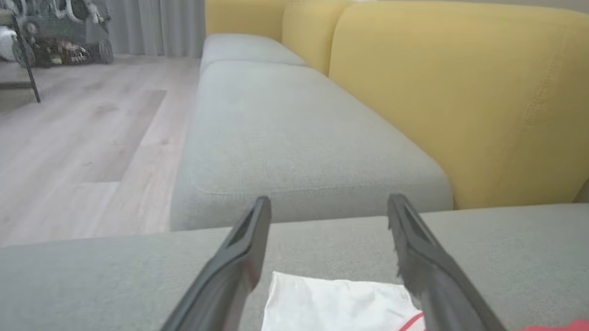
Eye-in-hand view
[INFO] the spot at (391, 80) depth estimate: 926 mm
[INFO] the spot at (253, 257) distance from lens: 82 mm
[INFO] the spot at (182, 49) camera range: 3336 mm
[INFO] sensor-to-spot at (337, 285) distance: 276 mm
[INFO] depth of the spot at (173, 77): 2520 mm
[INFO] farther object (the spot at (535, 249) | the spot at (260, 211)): The spot at (535, 249)
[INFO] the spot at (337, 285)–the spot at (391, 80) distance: 802 mm
